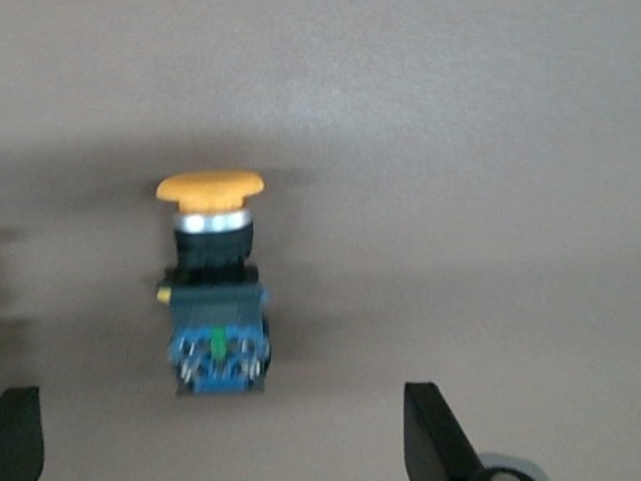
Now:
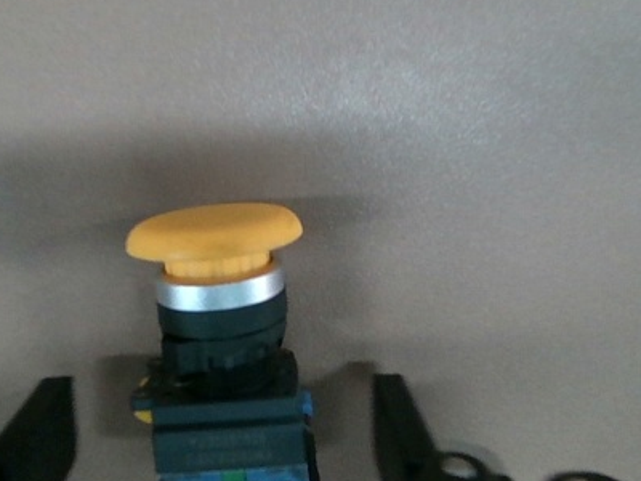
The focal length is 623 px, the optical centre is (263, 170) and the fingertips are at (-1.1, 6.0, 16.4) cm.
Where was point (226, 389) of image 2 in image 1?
[214, 278]
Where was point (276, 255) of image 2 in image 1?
[247, 200]
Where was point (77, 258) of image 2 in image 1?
[122, 203]
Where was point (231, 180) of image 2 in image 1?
[220, 156]
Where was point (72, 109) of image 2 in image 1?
[117, 107]
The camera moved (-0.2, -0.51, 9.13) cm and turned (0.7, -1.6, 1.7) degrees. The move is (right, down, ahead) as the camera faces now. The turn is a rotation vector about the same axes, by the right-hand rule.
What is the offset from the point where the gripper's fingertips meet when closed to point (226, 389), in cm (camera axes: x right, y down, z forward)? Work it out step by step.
In image 1: (214, 278)
Lens distortion: small
With the camera's turn undone = (214, 278) rotated by (-0.7, 1.6, -1.7) degrees = (235, 287)
Shift in y = 287 - 389 = -102 px
Pixels from centre = 287 - 170 = 117 px
Depth = (focal length · move down - pixels from centre · move ahead) / shift = (623 · (-0.51) - 117 · 9.13) / (-102) = (-317.73 - 1068.21) / (-102) = -1385.94 / (-102) = 13.6 cm
Right of the camera = (x - centre x) · depth / focal length = (226 - 263) · 13.6 / 623 = -0.8 cm
Down from the camera = (y - centre y) · depth / focal length = (389 - 170) · 13.6 / 623 = 4.8 cm
Offset = (right, down, depth) - fingertips = (-0.8, 4.8, 13.6) - (-1.1, 6.0, 16.4) = (0.3, -1.2, -2.8) cm
Between the fingers? maybe
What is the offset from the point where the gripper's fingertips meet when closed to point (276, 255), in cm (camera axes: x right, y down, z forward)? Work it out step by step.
In image 1: (247, 200)
Lens distortion: small
With the camera's turn undone = (247, 200) rotated by (-0.7, 1.6, -1.7) degrees = (265, 208)
Shift in y = 208 - 255 = -47 px
Pixels from centre = 208 - 170 = 38 px
Depth = (focal length · move down - pixels from centre · move ahead) / shift = (623 · (-0.51) - 38 · 9.13) / (-47) = (-317.73 - 346.94) / (-47) = -664.67 / (-47) = 14.1 cm
Right of the camera = (x - centre x) · depth / focal length = (276 - 263) · 14.1 / 623 = 0.3 cm
Down from the camera = (y - centre y) · depth / focal length = (255 - 170) · 14.1 / 623 = 1.9 cm
Offset = (right, down, depth) - fingertips = (0.3, 1.9, 14.1) - (-1.1, 6.0, 16.4) = (1.4, -4.1, -2.3) cm
Between the fingers? no
